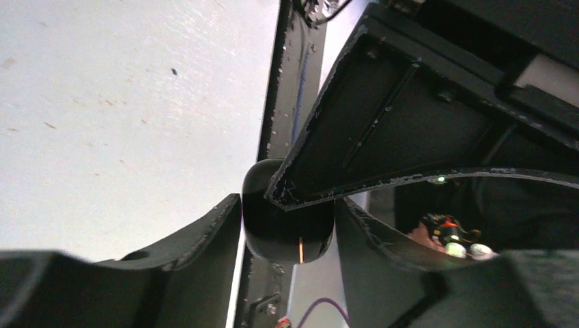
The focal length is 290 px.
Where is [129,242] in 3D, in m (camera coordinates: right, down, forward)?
(-0.129, 0.062, 0.232)

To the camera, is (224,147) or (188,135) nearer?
(188,135)

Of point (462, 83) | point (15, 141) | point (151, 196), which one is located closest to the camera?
point (462, 83)

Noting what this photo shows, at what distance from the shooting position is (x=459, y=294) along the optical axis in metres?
0.04

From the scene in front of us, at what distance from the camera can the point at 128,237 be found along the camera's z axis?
0.23 metres

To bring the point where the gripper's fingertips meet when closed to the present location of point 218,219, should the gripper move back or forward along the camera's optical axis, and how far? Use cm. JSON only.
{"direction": "back", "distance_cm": 4.2}

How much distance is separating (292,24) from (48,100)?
0.32 metres

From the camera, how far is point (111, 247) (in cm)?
21.9

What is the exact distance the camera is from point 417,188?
38.13 inches

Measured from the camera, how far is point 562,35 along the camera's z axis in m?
0.08

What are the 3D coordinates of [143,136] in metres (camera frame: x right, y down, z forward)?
(-0.119, -0.022, 0.234)

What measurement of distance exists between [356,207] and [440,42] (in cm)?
6.7

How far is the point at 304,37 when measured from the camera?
439 millimetres

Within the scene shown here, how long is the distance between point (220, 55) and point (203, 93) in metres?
0.05

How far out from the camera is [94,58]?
0.647 feet

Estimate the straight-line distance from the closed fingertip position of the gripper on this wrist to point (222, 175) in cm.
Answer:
18.6

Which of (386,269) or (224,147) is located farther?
(224,147)

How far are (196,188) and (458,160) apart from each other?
0.786ft

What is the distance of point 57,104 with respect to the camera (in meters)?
0.18

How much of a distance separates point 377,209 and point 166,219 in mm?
790

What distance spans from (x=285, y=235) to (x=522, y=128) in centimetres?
9.9

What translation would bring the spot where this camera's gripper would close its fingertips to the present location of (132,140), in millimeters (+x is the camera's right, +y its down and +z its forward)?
(-122, -38, 77)

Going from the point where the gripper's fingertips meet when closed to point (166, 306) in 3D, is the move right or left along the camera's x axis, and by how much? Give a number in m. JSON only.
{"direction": "left", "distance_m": 0.024}

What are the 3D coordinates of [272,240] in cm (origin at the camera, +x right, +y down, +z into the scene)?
(-0.9, 3.6, 13.8)

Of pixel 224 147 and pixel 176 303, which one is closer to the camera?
pixel 176 303

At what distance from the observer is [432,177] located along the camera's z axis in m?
0.11

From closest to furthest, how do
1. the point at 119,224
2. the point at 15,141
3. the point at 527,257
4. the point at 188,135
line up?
the point at 527,257
the point at 15,141
the point at 119,224
the point at 188,135
